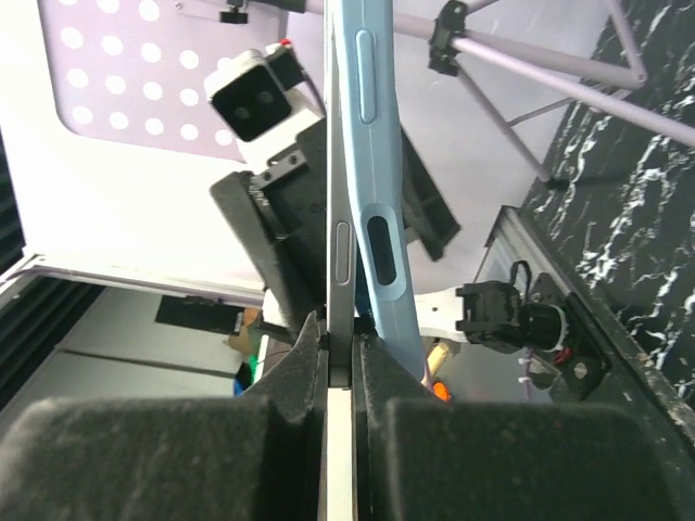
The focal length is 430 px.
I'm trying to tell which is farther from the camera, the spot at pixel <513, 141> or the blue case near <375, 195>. spot at pixel <513, 141>
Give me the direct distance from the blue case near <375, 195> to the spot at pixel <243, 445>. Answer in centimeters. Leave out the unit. 8.4
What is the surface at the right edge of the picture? It is a black, marble-patterned surface with white veins.
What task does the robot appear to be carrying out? The robot appears to be handling a phone together with its light blue case, either fitting or removing the case.
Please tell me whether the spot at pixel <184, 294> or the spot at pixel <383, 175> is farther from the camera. spot at pixel <184, 294>
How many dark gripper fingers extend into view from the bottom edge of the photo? Two fingers
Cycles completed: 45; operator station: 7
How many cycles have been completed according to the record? 45 cycles
